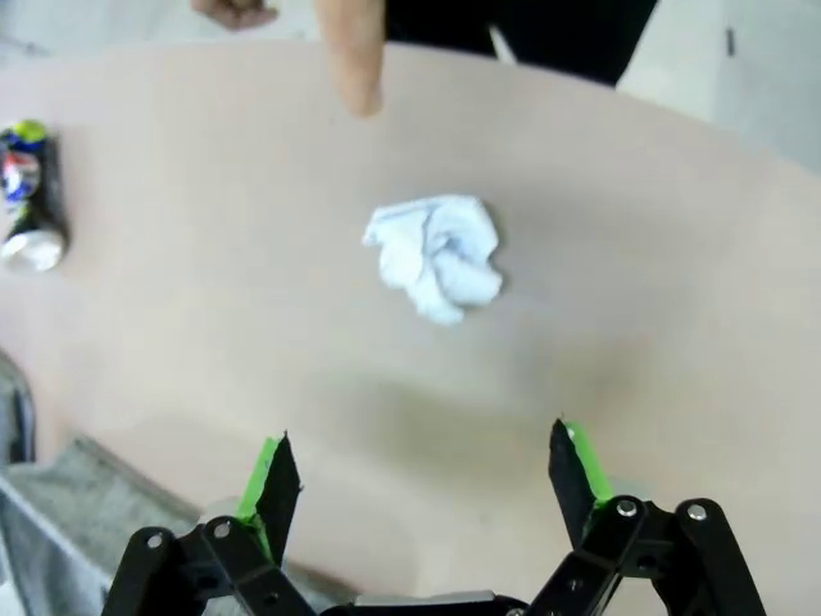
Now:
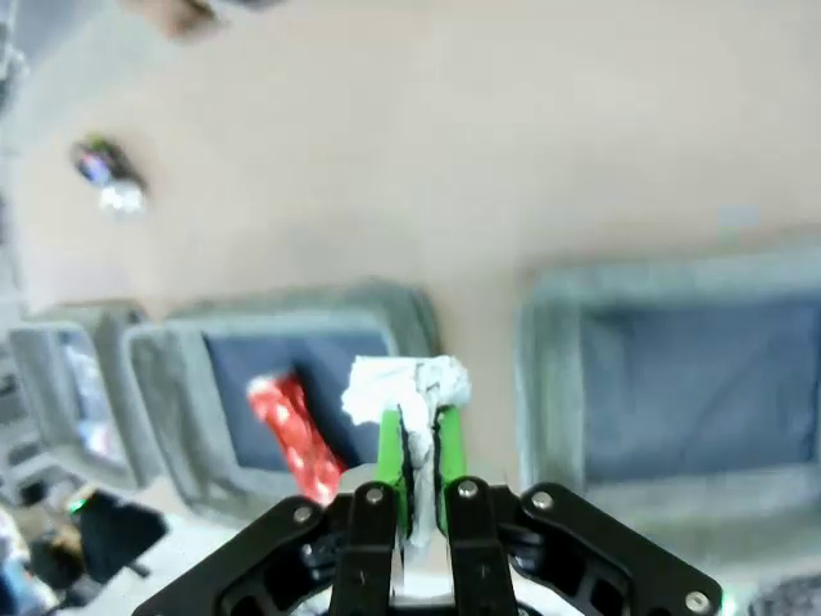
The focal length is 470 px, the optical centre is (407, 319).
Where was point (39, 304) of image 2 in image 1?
out of view
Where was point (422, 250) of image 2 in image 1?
[422, 583]
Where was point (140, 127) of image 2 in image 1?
[91, 150]
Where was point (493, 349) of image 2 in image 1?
out of view
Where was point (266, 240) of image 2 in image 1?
[202, 442]
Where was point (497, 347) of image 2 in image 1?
out of view
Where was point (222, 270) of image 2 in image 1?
[134, 432]
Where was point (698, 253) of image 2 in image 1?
out of view
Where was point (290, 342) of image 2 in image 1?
hidden
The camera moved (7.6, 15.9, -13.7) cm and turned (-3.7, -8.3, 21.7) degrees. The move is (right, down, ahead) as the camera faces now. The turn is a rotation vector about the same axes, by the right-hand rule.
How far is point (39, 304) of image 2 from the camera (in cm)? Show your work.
In image 1: out of view, so can't triangulate
Depth ≈ 60.5 cm
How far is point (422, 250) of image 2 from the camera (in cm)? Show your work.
In image 1: (422, 583)
Lens distortion: too large to triangulate
Depth ≈ 35.9 cm
